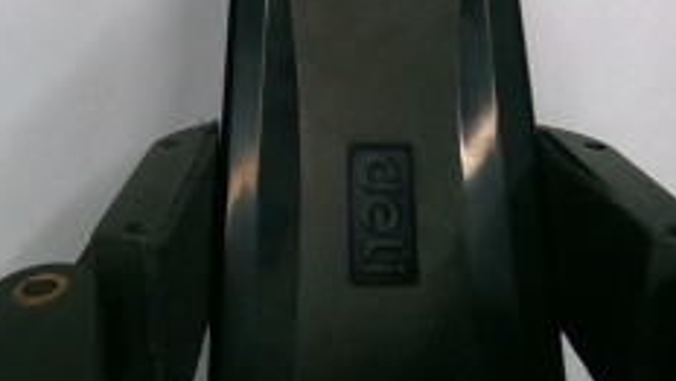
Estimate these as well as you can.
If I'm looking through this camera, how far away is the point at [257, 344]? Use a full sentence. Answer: The camera is separated from the point at [257, 344] by 8.1 cm.
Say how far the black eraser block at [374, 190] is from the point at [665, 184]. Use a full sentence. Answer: Going straight from the black eraser block at [374, 190] to the point at [665, 184] covers 7.9 cm.
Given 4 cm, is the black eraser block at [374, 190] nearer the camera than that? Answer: No.
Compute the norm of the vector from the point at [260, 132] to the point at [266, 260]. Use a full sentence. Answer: distance from the point at [260, 132] to the point at [266, 260] is roughly 1.7 cm
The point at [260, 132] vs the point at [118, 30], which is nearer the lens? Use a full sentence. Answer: Of the point at [260, 132] and the point at [118, 30], the lower depth value goes to the point at [260, 132].
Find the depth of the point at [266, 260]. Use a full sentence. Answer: The point at [266, 260] appears at a camera distance of 8.3 cm.
